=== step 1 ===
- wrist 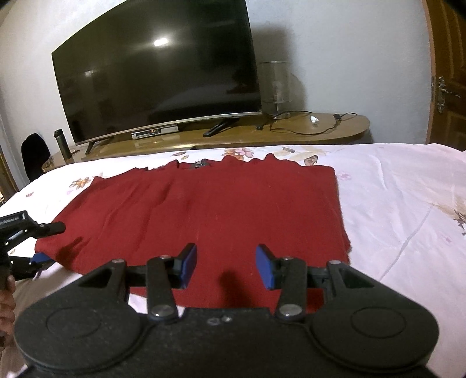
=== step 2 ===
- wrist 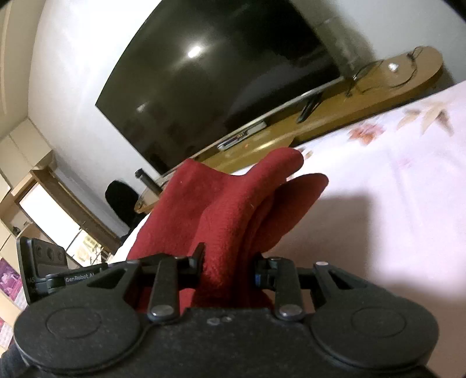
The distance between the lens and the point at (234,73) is 76 centimeters.
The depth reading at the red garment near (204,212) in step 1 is 26 centimeters.
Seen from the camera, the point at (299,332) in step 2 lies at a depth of 5 centimeters.
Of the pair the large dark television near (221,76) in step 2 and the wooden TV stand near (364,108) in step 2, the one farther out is the large dark television.
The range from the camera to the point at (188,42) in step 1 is 72 centimeters.
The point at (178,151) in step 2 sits 114 centimeters from the camera.
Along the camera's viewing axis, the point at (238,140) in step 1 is 78 centimeters out.
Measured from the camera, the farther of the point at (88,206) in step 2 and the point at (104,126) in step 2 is the point at (88,206) in step 2.
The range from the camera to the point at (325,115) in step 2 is 65 centimeters.
